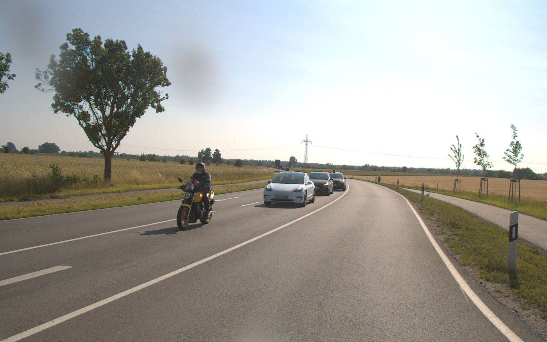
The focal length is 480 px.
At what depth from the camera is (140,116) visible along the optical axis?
106ft

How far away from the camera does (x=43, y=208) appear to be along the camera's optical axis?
17217 mm

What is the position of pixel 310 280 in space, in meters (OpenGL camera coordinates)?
(0.52, -1.47, -6.74)

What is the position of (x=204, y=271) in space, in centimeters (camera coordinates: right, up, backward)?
(-103, -142, -709)

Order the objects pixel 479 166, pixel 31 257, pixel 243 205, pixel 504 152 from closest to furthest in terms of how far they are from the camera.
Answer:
pixel 31 257 → pixel 243 205 → pixel 504 152 → pixel 479 166

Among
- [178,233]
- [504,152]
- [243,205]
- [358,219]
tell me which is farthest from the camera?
[504,152]

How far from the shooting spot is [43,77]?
28475 mm

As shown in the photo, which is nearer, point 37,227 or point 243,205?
point 37,227

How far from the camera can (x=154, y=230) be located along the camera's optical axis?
11503 millimetres

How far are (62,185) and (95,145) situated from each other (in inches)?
174

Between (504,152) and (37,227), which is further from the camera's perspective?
(504,152)

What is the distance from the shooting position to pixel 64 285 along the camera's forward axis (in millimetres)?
6094

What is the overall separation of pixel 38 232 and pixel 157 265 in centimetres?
493

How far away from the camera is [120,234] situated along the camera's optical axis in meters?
10.7

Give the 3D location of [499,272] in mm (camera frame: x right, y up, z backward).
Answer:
(3540, -1514, -7440)

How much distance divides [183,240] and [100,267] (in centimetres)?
285

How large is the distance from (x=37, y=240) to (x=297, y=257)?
5.37 metres

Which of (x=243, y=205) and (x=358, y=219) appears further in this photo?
(x=243, y=205)

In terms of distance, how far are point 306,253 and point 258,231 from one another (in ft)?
10.2

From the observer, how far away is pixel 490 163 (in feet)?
147

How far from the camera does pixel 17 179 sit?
27.8 metres

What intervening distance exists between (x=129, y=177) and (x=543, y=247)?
3134 centimetres

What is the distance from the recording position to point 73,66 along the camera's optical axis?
28388mm
